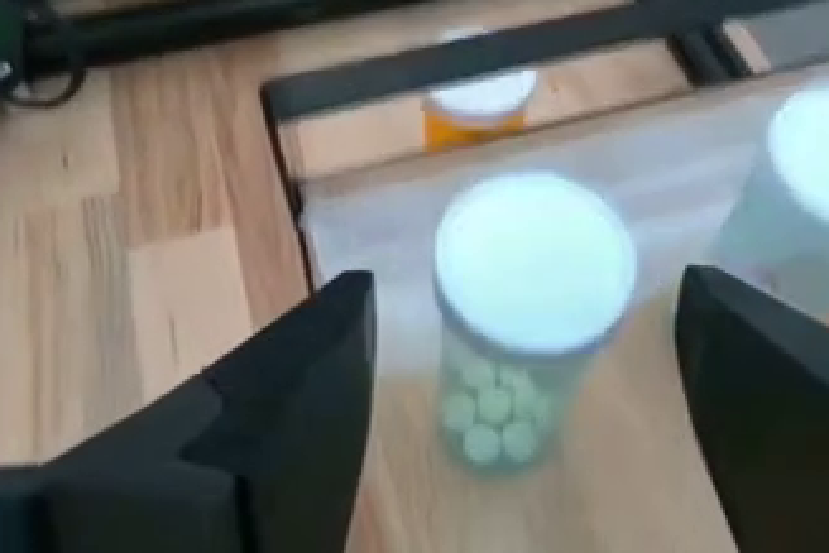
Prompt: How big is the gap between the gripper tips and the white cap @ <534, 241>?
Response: 1.1 cm

